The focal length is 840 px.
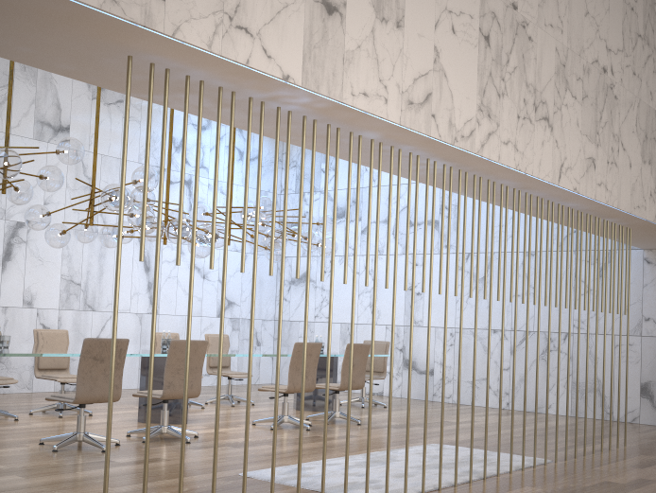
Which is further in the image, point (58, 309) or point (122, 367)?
point (58, 309)

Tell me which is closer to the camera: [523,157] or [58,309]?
[523,157]

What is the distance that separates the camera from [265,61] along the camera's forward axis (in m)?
4.42

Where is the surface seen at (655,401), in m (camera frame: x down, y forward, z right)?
(2.19, 12.01, 4.62)

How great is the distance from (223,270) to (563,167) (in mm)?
4076

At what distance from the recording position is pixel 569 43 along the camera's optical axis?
7660 millimetres

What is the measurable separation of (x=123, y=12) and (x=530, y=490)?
4722mm

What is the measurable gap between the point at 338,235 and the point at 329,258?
48cm

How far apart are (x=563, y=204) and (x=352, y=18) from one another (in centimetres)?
420

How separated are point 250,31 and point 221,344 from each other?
1.64 m

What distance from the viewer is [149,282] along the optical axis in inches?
551

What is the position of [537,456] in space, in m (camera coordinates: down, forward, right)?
(2.08, 8.33, 2.07)

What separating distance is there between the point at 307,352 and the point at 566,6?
177 inches

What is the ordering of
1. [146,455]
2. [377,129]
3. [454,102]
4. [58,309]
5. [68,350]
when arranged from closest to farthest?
[146,455] < [377,129] < [454,102] < [68,350] < [58,309]

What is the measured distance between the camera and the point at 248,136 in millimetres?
4701

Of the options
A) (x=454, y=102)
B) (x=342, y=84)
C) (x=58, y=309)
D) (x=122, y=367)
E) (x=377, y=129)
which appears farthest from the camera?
(x=58, y=309)

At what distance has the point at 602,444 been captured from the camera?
892 cm

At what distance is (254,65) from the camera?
171 inches

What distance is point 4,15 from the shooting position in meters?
3.69

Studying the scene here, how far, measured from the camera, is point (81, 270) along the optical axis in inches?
509

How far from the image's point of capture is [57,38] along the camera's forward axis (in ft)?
13.0

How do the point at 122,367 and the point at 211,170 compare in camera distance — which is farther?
the point at 211,170

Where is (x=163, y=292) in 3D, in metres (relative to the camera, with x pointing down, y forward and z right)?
(0.79, 14.22, -2.83)
